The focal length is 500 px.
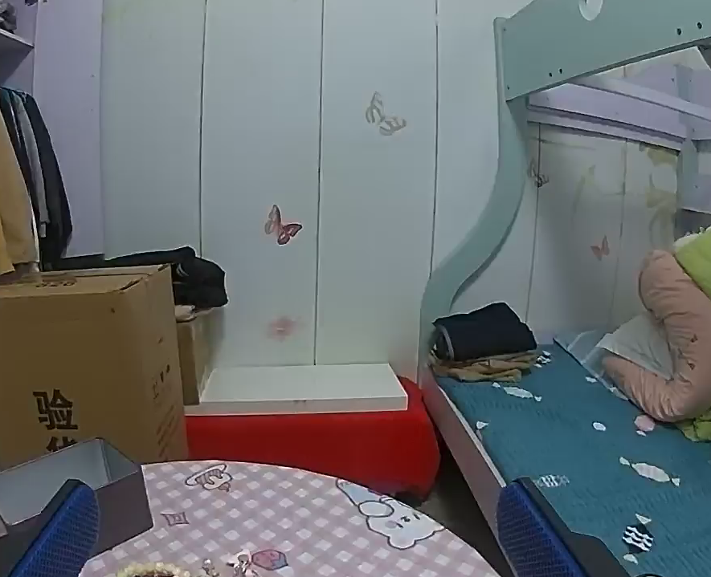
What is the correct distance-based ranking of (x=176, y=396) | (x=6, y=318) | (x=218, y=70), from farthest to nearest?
1. (x=218, y=70)
2. (x=176, y=396)
3. (x=6, y=318)

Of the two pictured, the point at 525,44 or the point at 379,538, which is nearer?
the point at 379,538

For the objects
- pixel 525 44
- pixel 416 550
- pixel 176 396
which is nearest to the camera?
pixel 416 550

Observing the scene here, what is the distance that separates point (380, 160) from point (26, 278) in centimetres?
116.5

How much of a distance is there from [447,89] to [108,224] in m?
1.267

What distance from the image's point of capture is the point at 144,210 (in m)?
1.579

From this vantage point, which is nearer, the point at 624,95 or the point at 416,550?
the point at 416,550

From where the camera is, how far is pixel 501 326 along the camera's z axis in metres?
1.572

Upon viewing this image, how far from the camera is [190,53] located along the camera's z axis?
150.0 cm

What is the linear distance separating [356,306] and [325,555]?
4.475 ft

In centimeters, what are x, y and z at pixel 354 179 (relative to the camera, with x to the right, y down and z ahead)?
(0.2, -37.0, 166.1)

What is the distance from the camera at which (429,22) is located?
1.583 m

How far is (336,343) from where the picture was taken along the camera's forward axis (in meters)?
1.760

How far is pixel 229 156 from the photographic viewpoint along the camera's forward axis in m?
1.590

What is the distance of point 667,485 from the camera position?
92.4 cm

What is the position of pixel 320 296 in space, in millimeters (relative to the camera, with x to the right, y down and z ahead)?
(-119, 28, 1721)

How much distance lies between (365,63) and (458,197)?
0.563m

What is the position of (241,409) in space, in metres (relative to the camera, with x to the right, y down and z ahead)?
(-0.339, 0.361, 1.428)

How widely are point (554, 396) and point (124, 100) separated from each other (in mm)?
1700

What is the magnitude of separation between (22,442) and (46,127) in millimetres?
1053

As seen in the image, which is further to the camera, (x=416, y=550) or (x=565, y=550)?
(x=416, y=550)

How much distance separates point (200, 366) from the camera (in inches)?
57.91

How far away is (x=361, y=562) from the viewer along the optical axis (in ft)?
1.263
